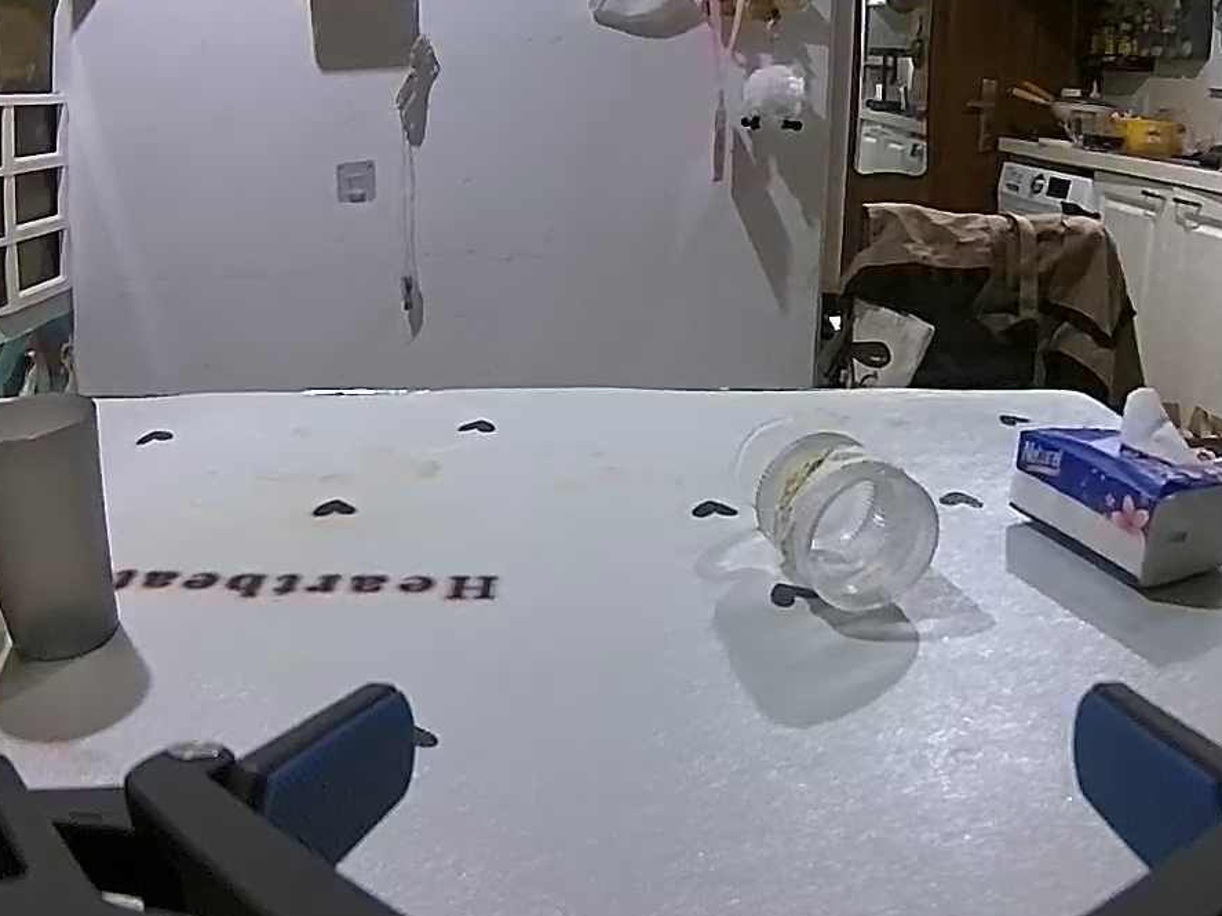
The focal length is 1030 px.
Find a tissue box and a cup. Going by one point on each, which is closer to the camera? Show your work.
Tissue box: at (1162, 524), depth: about 51.3 cm
Cup: at (29, 460), depth: about 36.6 cm
Depths: 36.6 < 51.3
Closer: cup
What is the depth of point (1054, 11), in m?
3.388
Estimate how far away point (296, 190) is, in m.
1.304
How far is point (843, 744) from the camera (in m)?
0.395
